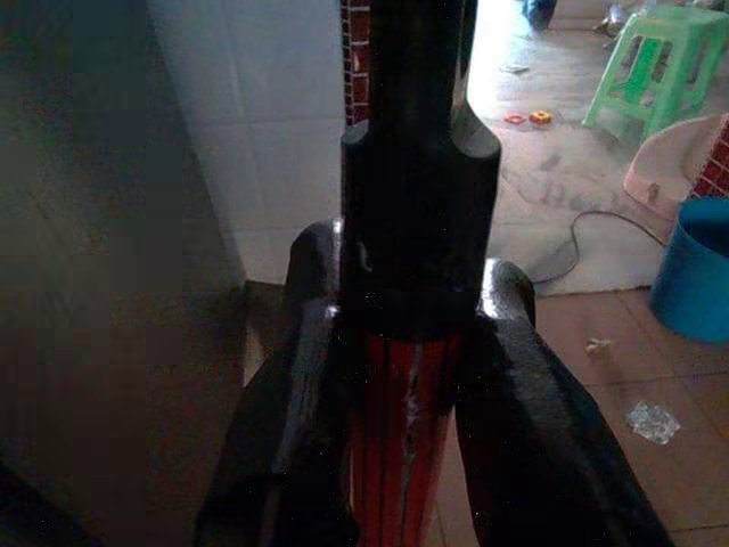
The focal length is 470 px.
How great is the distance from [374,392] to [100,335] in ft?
1.516

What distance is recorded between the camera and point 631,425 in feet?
3.017

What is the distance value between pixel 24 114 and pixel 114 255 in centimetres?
16.1

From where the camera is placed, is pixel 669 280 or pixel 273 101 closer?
pixel 273 101

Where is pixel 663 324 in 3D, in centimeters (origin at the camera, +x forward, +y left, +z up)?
(111.6, -70.4, -13.1)

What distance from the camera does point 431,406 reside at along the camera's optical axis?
0.093 meters

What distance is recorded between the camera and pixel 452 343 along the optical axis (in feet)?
0.260

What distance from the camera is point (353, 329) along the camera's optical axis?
0.244 feet

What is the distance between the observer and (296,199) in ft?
3.186

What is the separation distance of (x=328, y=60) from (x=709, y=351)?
3.366 ft

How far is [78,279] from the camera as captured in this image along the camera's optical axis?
16.72 inches

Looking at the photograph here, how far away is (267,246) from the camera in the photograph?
1045mm

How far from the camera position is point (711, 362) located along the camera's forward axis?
3.364 feet

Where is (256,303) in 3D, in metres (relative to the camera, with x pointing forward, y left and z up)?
(1.083, 0.261, -0.078)

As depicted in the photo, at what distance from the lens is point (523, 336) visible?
0.072m

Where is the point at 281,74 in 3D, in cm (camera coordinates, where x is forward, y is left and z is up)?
(80.4, 15.1, 33.6)

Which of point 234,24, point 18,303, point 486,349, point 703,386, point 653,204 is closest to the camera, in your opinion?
point 486,349

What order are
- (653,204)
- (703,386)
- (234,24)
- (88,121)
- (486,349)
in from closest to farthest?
(486,349) → (88,121) → (234,24) → (703,386) → (653,204)

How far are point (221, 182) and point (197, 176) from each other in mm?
131

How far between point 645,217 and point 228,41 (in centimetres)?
130.9

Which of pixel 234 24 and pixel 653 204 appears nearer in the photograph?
pixel 234 24

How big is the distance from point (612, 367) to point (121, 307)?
972mm

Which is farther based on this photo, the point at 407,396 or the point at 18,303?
the point at 18,303
